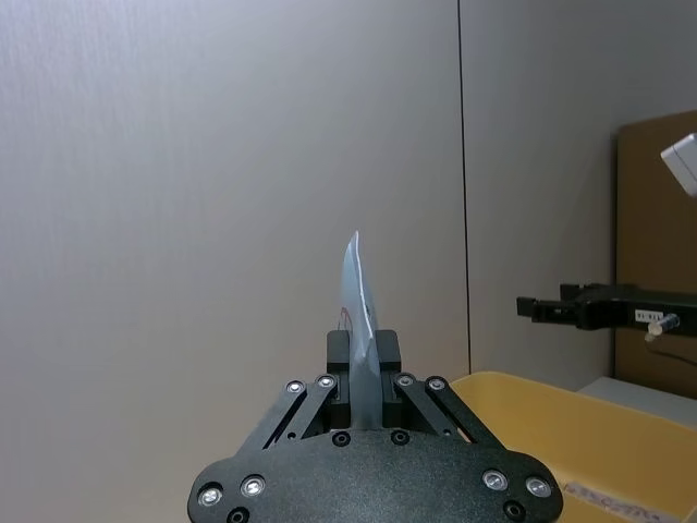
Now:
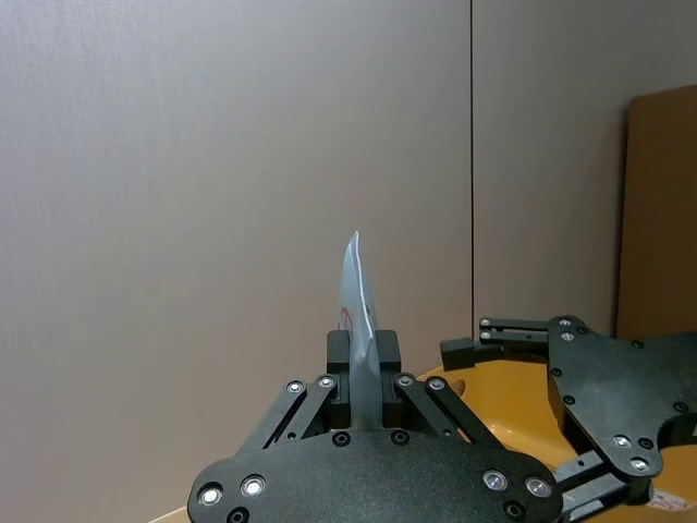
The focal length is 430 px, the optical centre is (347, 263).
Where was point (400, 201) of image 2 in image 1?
[397, 214]
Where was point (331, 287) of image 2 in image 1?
[331, 296]
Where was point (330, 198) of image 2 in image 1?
[330, 212]
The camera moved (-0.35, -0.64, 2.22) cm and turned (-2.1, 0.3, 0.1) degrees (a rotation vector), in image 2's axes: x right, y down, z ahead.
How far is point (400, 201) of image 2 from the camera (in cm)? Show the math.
In image 1: (397, 214)
Lens distortion: small
With the camera's turn undone = (397, 214) rotated by (2.1, -0.3, -0.1) degrees = (395, 198)
Disparity in x = 395 − 400 = -5 px, too small to triangulate
Estimated depth ≈ 51.6 cm
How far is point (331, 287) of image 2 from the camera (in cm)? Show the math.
In image 1: (331, 296)
Lens distortion: small
With the camera's turn undone = (331, 296) rotated by (2.1, -0.3, -0.1) degrees = (329, 280)
Disparity in y = 280 − 287 = -7 px, too small to triangulate
Estimated depth ≈ 47.3 cm
